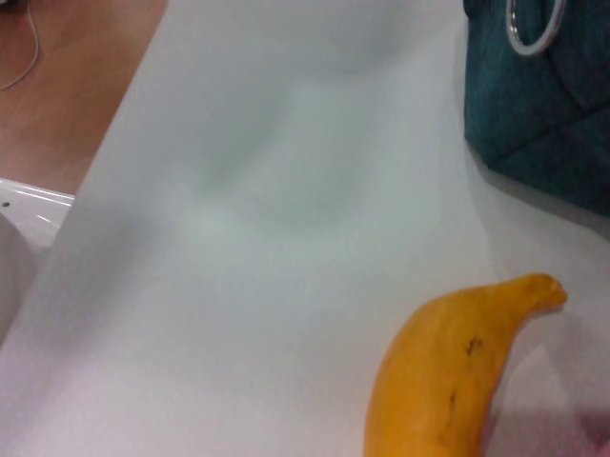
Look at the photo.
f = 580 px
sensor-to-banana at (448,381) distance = 0.20 m
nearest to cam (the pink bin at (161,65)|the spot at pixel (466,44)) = not in view
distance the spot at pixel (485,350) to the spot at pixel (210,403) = 0.11 m
